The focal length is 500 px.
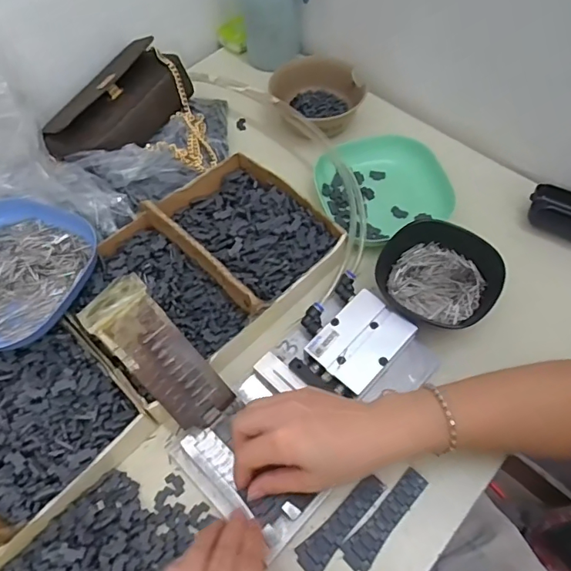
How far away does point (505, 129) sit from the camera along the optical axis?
512mm

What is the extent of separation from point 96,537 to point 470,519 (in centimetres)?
37.7

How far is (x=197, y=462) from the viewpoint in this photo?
40.9 cm

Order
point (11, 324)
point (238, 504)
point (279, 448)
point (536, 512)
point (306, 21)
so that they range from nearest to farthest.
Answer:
point (279, 448)
point (238, 504)
point (11, 324)
point (306, 21)
point (536, 512)

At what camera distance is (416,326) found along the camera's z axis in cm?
44.1

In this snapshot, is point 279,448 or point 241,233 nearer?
point 279,448

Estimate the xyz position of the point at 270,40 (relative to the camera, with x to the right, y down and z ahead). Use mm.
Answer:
(-20, -327, 655)

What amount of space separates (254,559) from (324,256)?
0.257 metres

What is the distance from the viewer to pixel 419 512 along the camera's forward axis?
15.78 inches

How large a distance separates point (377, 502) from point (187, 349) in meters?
0.195

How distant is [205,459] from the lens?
41.0 centimetres

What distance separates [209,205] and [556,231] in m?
0.368

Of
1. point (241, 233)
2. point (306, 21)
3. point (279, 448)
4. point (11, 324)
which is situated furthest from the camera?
point (306, 21)

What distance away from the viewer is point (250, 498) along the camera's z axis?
0.384 metres

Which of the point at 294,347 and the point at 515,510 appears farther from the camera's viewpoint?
the point at 515,510

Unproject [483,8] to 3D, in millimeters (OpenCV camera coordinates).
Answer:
(183, -257, 448)

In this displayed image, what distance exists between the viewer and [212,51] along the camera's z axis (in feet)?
2.282

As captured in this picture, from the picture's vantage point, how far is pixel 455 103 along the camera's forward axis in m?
0.563

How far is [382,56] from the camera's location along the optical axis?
612 millimetres

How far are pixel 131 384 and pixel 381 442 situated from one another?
20.4 centimetres

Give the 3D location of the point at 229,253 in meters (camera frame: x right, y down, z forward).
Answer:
(-0.055, -0.032, 0.497)

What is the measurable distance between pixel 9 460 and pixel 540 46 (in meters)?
0.531

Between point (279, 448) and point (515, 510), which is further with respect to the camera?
point (515, 510)
